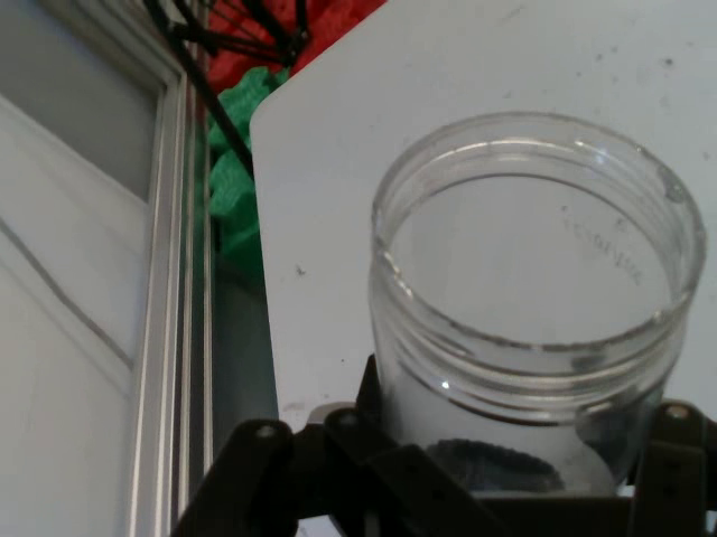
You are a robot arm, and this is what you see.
Operator: Going by depth from the camera, is the spot at pixel (164, 58) the nearer one relative to the spot at pixel (328, 73)?
Robot: No
Operator: Distance of the spot at pixel (434, 115) from the lens?
Robot: Roughly 587 millimeters from the viewpoint.
Operator: Compute the norm of the vector from the spot at pixel (158, 56) to the spot at pixel (316, 19).
Robot: roughly 268 millimeters
Operator: what is distance of the spot at pixel (301, 82) to the camera
Robot: I'd say 762 millimeters.
Operator: From where this photo was taken, how far away is the spot at pixel (152, 59)?
Robot: About 1047 millimeters from the camera.
Operator: In this picture, how far from the camera is the spot at pixel (316, 19)?
Robot: 948 millimeters or so.
Operator: The spot at pixel (158, 56) — depth?
Robot: Maybe 1047 millimeters.
